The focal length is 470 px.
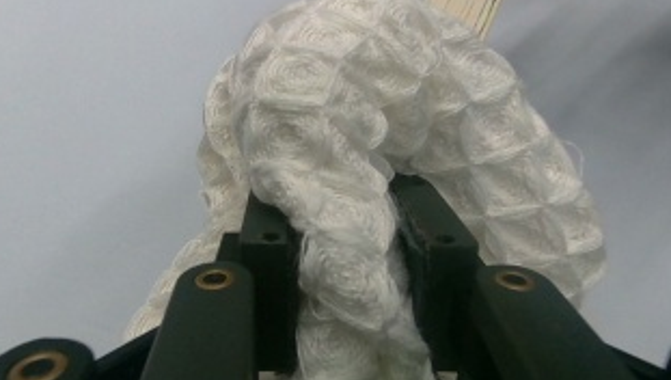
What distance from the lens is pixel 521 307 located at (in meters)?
0.07

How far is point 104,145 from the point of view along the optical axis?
0.781 feet

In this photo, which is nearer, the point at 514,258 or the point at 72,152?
the point at 514,258

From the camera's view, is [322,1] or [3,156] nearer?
[322,1]

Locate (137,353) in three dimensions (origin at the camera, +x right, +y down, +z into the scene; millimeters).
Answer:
(-31, 25, 70)

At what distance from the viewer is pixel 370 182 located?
0.293 feet

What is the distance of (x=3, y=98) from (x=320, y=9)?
0.767 ft

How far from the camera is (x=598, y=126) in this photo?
25.9cm

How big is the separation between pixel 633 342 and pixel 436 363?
153 mm

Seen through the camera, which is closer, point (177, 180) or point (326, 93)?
point (326, 93)

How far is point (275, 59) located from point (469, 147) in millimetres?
47

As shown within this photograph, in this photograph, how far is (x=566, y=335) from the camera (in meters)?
0.07

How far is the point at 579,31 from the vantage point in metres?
0.30

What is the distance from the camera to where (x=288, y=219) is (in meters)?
0.09

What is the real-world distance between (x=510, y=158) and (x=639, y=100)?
0.21 meters

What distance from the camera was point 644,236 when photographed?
222 mm

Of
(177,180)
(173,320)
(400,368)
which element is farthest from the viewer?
(177,180)

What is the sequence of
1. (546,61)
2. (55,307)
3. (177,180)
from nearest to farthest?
(55,307)
(177,180)
(546,61)

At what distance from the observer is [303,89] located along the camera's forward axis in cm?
9.4

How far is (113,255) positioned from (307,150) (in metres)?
0.15

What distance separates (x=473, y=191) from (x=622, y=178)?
16.9 centimetres

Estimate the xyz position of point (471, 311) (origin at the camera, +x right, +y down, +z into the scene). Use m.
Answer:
(0.023, 0.020, 0.079)

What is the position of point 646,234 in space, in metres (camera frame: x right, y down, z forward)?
(0.144, 0.021, 0.223)
